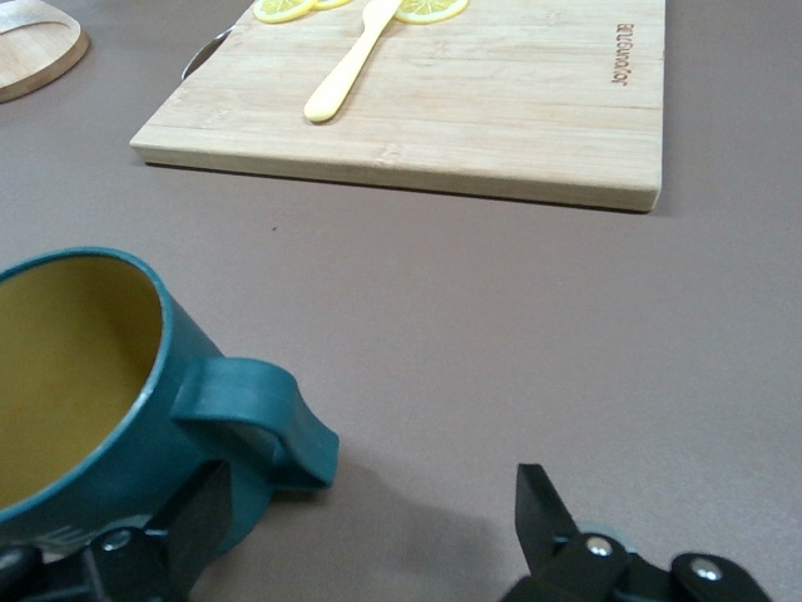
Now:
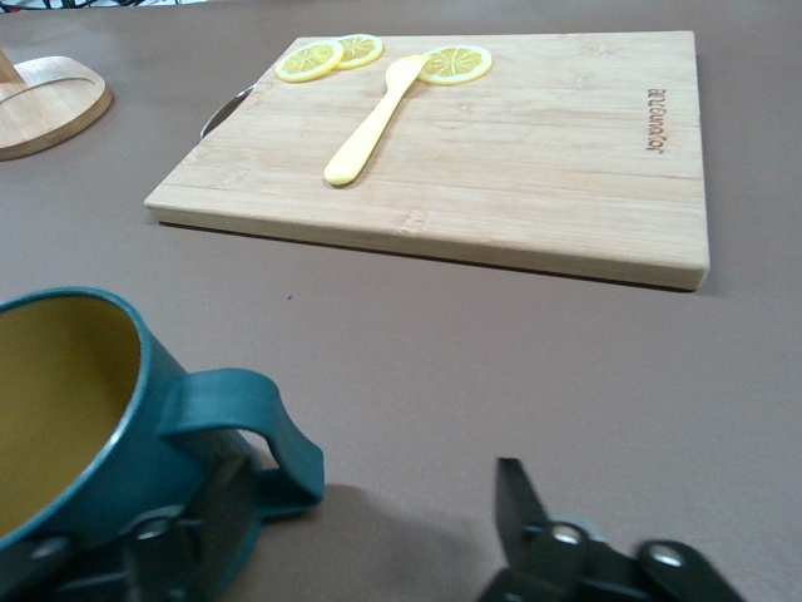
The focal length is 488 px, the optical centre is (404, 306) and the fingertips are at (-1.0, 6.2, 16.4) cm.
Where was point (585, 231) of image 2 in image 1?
[550, 159]
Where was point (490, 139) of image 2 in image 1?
[464, 75]
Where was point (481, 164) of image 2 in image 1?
[455, 99]
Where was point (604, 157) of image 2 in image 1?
[571, 90]
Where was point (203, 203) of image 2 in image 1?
[188, 142]
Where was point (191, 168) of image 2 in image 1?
[174, 109]
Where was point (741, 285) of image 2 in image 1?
[690, 204]
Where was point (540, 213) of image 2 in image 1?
[509, 144]
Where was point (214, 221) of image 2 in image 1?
[199, 159]
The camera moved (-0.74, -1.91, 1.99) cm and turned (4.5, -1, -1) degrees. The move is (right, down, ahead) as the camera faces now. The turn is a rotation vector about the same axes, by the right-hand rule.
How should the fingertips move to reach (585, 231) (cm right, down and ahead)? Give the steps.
Match in image 1: (550, 159)
Lens distortion: small
Without the rotation = (550, 159) rotated by (-4.5, 1, 1) degrees = (558, 202)
Shift in y = 202 - 231 = -29 px
Pixels from centre = 202 - 306 = -104 px
Depth = (focal length * move down - pixels from centre * move ahead) / shift = (488 * (-1.91) - (-104) * 1.99) / (-29) = (-932.08 - (-206.96)) / (-29) = -725.12 / (-29) = 25.0 cm
Right of the camera = (x - centre x) * depth / focal length = (585 - 404) * 25.0 / 488 = 9.3 cm
Down from the camera = (y - centre y) * depth / focal length = (231 - 306) * 25.0 / 488 = -3.8 cm
From the fingertips = (right, down, depth) - fingertips = (9.3, -3.8, 25.0) - (-1.0, 6.2, 16.4) = (10.3, -10.0, 8.6) cm
Would closing now pinch that exact spot? no
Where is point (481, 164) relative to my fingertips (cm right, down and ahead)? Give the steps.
Match in image 1: (455, 99)
Lens distortion: small
Without the rotation = (455, 99) rotated by (-4.5, 1, 1) degrees = (465, 143)
Shift in y = 143 - 164 = -21 px
Pixels from centre = 143 - 306 = -163 px
Depth = (focal length * move down - pixels from centre * move ahead) / shift = (488 * (-1.91) - (-163) * 1.99) / (-21) = (-932.08 - (-324.37)) / (-21) = -607.71 / (-21) = 28.9 cm
Right of the camera = (x - centre x) * depth / focal length = (481 - 404) * 28.9 / 488 = 4.6 cm
Down from the camera = (y - centre y) * depth / focal length = (164 - 306) * 28.9 / 488 = -8.4 cm
From the fingertips = (right, down, depth) - fingertips = (4.6, -8.4, 28.9) - (-1.0, 6.2, 16.4) = (5.6, -14.6, 12.5) cm
Would closing now pinch that exact spot? no
